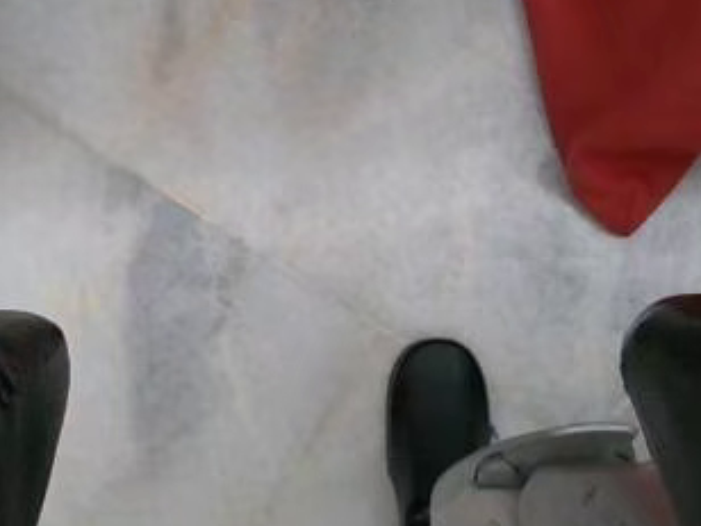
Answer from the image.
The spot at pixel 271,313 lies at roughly 0.646m from the camera.
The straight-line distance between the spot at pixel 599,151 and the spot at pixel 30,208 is 0.388m.
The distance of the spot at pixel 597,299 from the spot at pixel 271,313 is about 0.224m.
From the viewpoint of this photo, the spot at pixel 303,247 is 0.649m away.
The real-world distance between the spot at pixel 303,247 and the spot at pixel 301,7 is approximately 0.169m.
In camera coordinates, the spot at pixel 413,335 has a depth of 0.647m.
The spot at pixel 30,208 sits 0.648m from the camera.
